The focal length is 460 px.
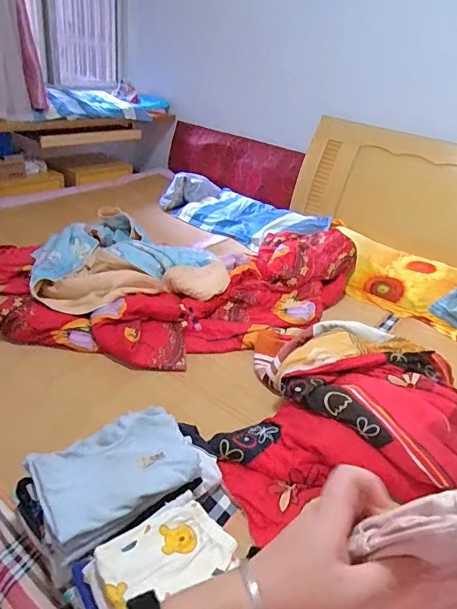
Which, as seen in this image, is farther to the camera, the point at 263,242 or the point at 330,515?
the point at 263,242

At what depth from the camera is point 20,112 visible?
197.0 cm

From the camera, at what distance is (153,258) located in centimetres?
154.2

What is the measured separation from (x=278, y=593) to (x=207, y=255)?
4.938 ft

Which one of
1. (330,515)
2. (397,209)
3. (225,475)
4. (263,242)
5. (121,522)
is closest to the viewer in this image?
(330,515)

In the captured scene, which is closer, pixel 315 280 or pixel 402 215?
pixel 315 280

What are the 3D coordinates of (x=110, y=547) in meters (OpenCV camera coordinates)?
(-0.185, 0.382, 0.714)

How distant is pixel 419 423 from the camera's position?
104.6cm

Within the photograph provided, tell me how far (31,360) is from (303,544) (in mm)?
1197

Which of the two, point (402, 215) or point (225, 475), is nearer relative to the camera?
point (225, 475)

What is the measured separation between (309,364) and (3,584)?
0.794 m

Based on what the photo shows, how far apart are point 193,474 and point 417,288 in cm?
131.8

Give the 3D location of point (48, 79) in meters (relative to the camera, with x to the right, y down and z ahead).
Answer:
(-0.904, -1.133, 2.291)

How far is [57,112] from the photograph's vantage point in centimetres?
217.5

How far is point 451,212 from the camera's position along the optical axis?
87.95 inches

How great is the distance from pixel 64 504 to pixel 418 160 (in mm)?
2091

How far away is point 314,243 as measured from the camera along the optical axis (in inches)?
75.90

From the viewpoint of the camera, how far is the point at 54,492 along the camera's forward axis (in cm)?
81.5

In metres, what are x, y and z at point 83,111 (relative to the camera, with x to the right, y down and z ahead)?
(-0.744, -0.989, 2.330)

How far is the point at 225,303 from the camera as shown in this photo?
156.1 cm

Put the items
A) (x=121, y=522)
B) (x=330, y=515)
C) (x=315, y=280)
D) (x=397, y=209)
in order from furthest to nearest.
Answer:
(x=397, y=209)
(x=315, y=280)
(x=121, y=522)
(x=330, y=515)

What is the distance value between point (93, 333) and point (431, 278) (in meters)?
1.370

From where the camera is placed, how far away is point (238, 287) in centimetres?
162.8
